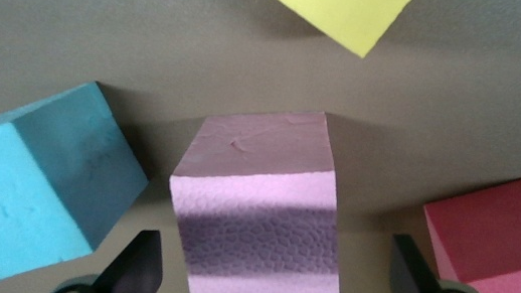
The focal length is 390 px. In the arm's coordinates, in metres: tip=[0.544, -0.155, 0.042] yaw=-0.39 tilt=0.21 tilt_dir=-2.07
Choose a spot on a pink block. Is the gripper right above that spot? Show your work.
Pink block: pixel (253, 179)
Going straight down, the gripper lands at: (276, 253)
Gap right in the image ≈ -0.004 m
Gap up in the image ≈ 0.045 m
Image right, in the arm's axes = (cos(yaw), sin(yaw)) = (cos(-0.39), sin(-0.39)) = (0.925, -0.380)
Image up, in the arm's axes = (-sin(yaw), cos(yaw)) = (0.380, 0.925)
Move = gap right × image right + gap up × image up = -0.004 × (0.925, -0.380) + 0.045 × (0.380, 0.925) = (0.013, 0.043) m
New position = tip + move = (0.544, -0.155) + (0.013, 0.043) = (0.557, -0.112) m
Length of the move = √(0.013² + 0.043²) = 0.045 m
Lined up (within 0.02 m)? 0.045 ≥ 0.02, so no
